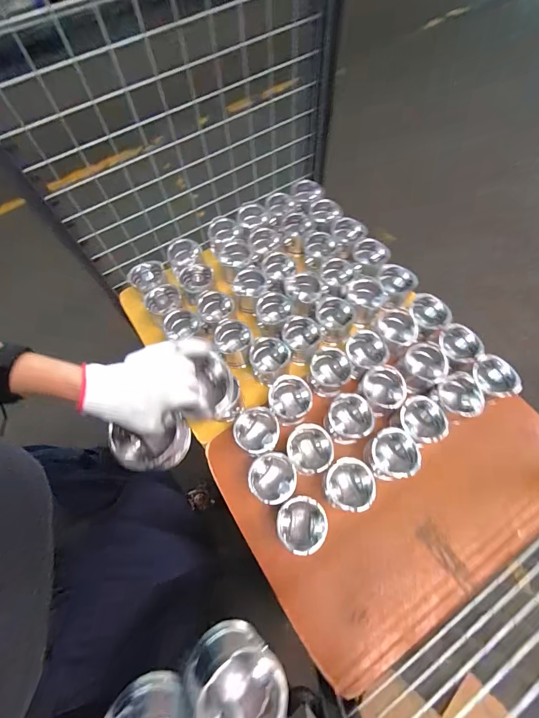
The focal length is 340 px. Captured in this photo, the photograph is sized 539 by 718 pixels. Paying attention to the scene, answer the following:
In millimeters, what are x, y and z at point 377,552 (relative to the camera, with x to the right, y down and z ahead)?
(212, 379, 660)

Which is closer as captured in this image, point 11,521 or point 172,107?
point 11,521

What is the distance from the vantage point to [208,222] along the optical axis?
0.923 m

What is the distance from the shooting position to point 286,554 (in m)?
0.667

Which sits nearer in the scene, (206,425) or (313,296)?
(206,425)

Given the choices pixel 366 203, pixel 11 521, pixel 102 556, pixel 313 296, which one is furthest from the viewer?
pixel 366 203

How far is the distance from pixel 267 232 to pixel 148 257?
323 mm

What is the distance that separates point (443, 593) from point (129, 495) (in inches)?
23.46

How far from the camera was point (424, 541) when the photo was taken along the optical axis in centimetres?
65.5

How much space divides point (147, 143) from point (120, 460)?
63.8 cm

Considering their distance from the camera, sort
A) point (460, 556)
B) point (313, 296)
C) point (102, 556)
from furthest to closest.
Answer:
point (313, 296)
point (460, 556)
point (102, 556)

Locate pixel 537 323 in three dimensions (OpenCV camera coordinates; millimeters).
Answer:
(1213, -163, 1524)

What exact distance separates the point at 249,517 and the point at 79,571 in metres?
0.386

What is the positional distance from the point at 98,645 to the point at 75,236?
2.375 feet

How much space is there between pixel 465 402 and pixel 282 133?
777 mm

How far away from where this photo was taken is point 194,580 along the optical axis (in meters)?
0.628

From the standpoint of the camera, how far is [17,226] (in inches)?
72.94

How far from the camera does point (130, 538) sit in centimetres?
45.4

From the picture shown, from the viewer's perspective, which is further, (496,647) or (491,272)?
(491,272)

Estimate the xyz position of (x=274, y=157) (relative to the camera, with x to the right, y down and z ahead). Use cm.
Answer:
(1.2, -52.3, 87.5)

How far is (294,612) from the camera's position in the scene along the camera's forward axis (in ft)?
2.022

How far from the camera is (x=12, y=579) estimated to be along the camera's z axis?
0.211 metres

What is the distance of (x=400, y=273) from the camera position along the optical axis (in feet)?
2.798
